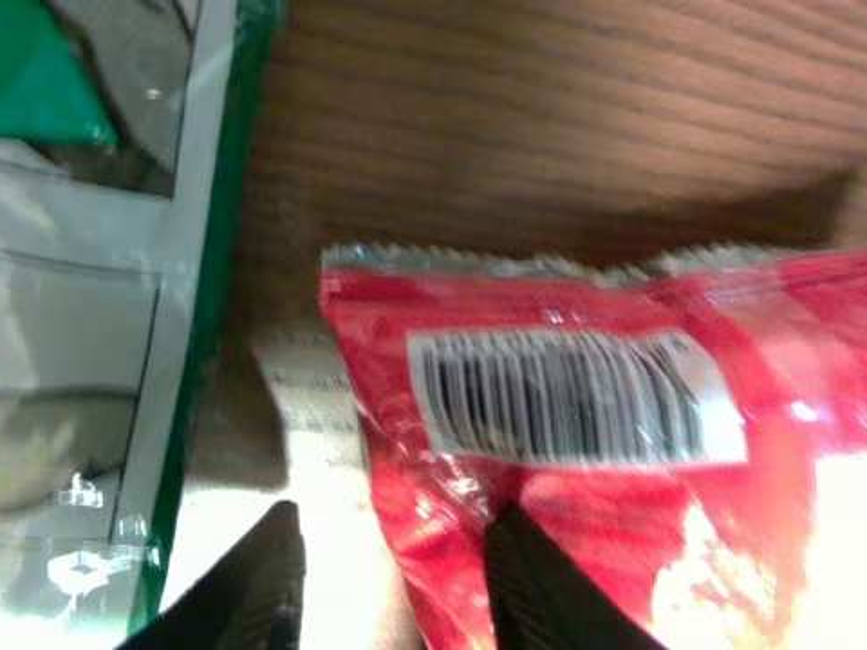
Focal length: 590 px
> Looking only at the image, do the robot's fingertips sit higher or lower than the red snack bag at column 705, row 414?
lower
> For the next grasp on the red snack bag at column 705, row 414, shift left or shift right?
right
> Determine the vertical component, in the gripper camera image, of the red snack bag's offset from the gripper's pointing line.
2.4 centimetres up
